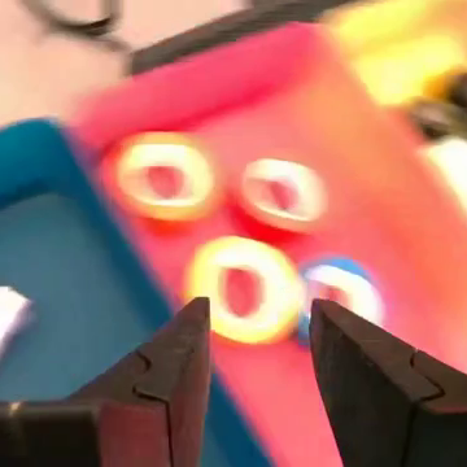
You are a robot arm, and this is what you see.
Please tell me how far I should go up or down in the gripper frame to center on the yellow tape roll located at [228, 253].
down 38mm
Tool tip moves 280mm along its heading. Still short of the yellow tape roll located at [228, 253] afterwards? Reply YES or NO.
NO
